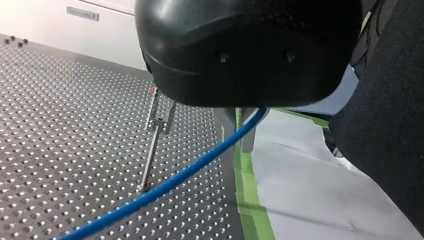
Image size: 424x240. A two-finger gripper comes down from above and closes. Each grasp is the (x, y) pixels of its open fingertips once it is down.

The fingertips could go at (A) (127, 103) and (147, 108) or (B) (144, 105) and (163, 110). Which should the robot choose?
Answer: B

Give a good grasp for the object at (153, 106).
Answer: [[135, 102], [174, 115]]

